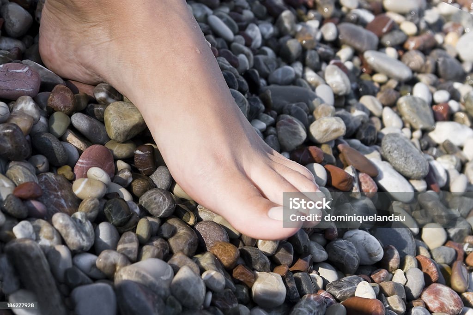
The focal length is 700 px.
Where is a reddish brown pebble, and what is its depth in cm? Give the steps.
Position in the image: (94, 160)
Endpoints: (74, 166), (112, 156)
Span in the image = sqrt((112 - 74)**2 + (166 - 156)**2) = 39 px
True span ~ 3.3 cm
Distance from the camera = focal length * true span / span in the image = 700 * 3.3 / 39 = 59.2 cm
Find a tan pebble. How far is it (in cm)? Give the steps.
Position in the image: (89, 188)
Endpoints: (72, 187), (106, 190)
Span in the image = sqrt((106 - 72)**2 + (190 - 187)**2) = 34 px
True span ~ 2.6 cm
Distance from the camera = focal length * true span / span in the image = 700 * 2.6 / 34 = 53.5 cm
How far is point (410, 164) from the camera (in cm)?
72.5
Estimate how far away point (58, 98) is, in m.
0.587
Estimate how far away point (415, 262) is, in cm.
63.3
